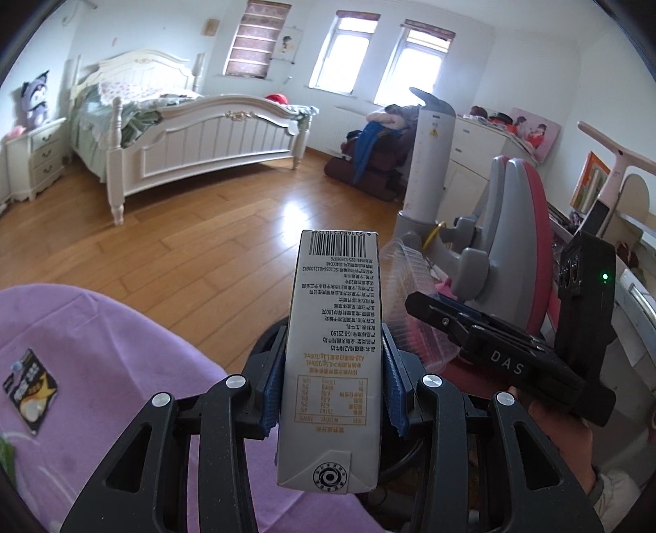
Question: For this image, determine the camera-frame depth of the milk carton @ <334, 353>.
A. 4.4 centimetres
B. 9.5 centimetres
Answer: B

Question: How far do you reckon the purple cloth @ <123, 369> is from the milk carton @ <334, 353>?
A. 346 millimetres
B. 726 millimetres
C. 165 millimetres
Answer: C

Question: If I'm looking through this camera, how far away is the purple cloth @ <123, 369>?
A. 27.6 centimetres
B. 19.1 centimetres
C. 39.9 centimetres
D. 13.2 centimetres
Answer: D

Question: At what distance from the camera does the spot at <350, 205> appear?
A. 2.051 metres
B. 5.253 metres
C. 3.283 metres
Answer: A

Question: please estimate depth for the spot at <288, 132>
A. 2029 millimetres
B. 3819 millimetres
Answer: A

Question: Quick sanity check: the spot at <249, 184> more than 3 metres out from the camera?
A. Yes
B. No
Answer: B

